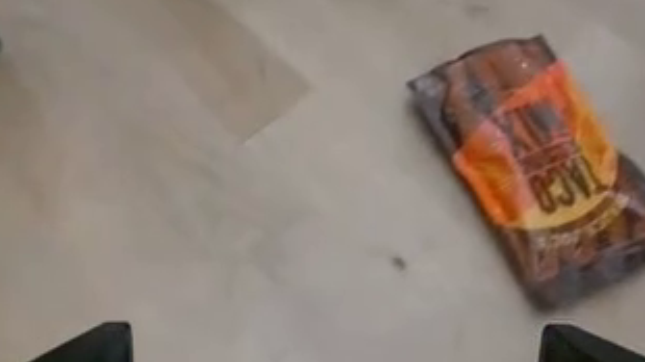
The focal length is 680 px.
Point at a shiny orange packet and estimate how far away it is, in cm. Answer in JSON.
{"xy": [585, 221], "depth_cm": 29.0}
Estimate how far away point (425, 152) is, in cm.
31.7
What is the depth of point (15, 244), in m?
0.299
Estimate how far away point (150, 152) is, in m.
0.319
